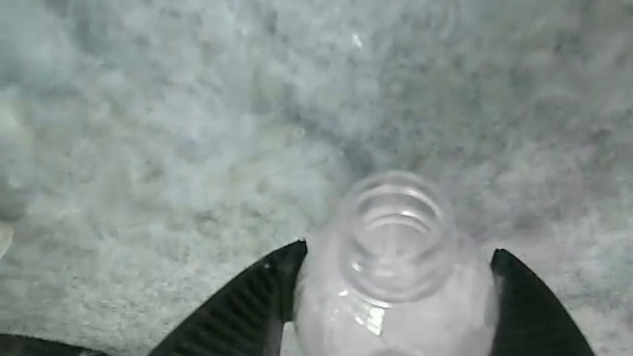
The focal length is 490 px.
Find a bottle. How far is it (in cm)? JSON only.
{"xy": [394, 311], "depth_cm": 10.5}
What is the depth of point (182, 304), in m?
0.183
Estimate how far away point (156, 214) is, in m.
0.147
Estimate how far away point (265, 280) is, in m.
0.111
